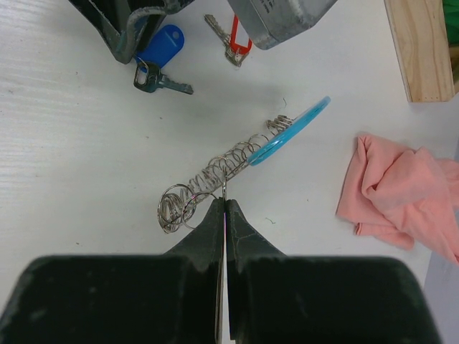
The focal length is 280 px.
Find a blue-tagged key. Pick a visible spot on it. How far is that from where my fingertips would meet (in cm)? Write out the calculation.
Where the fingertips would meet: pixel (226, 204), depth ≈ 14.9 cm
Blue-tagged key: pixel (168, 42), depth ≈ 23.3 cm
Ahead = object depth - fingertip depth = 23.3 - 14.9 = 8.4 cm
Right of the fingertips ≈ -5.0 cm
Down from the fingertips ≈ -12.6 cm
Total distance = √(ahead² + right² + down²) = √(8.4² + (-5.0)² + (-12.6)²) = 15.9 cm
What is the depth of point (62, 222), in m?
0.227
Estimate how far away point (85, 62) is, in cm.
21.2
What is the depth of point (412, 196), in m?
0.344
